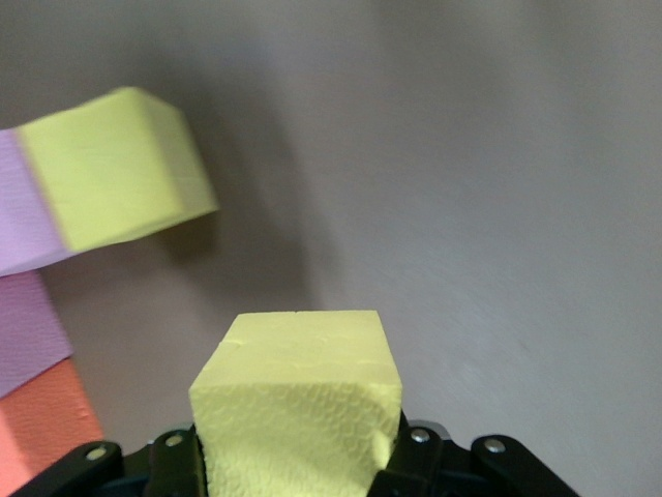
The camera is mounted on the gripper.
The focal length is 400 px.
[request] Find the distance between the point at (256, 141) and the camera. Use a full sentence.
[reply] Measured from the camera, the point at (256, 141) is 24.3 centimetres away.
[request] hey which is further back, the point at (198, 415) or the point at (505, 243)
Use a full sentence.
[reply] In terms of distance to the camera, between the point at (198, 415) and the point at (505, 243) the larger belongs to the point at (505, 243).
[request] Compute the norm of the vector from the point at (229, 159) to the point at (505, 243). Use a full sentence.
[reply] The distance from the point at (229, 159) to the point at (505, 243) is 17.9 centimetres.
